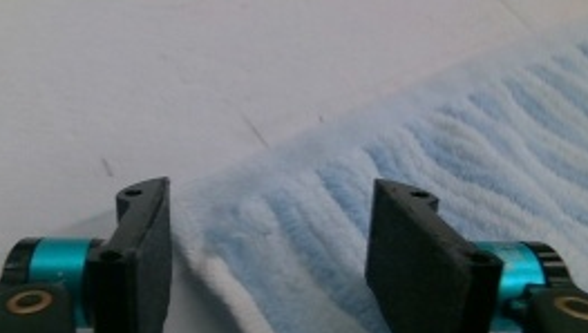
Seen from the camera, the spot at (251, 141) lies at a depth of one hundred thirty-seven millimetres.
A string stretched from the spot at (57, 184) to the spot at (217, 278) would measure forty-five millimetres.
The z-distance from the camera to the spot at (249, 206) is one hundred twenty-four millimetres.
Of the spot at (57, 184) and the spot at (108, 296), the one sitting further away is the spot at (57, 184).
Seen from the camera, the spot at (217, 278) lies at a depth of one hundred eight millimetres.
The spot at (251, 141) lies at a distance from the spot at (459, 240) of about seventy-one millimetres.
